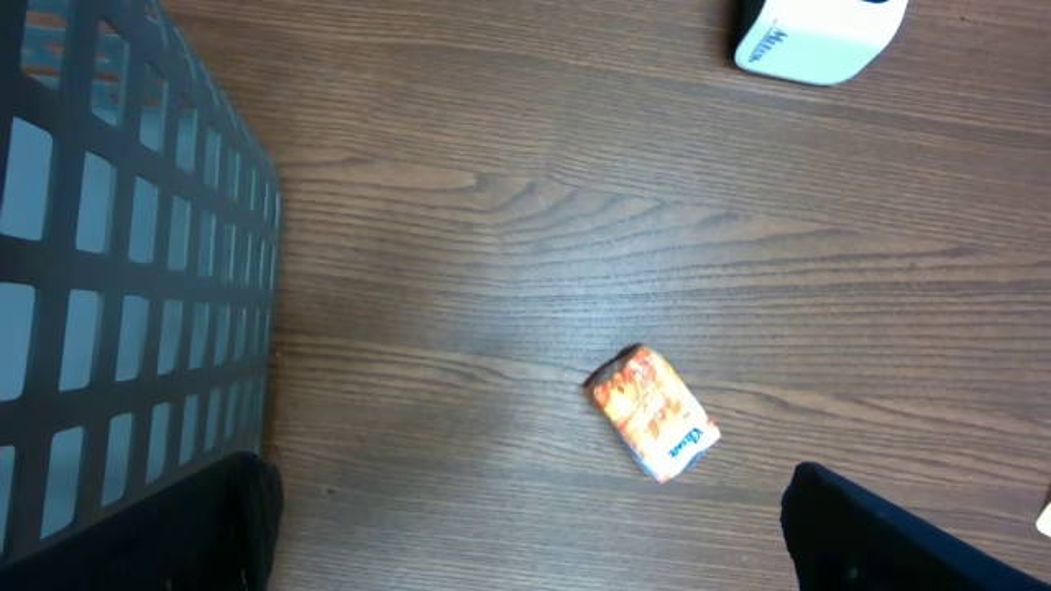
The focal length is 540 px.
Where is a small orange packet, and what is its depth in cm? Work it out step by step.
Location: (636, 388)
Opposite edges: (616, 359), (691, 464)
Apparent span = √((691 − 616)² + (464 − 359)²) = 129 px
Actual span ≈ 8.2 cm
Depth = focal length × actual span ÷ apparent span = 540 × 8.2 ÷ 129 = 34.3 cm
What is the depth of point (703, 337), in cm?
37.2
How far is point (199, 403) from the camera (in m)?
0.216
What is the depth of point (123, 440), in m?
0.161
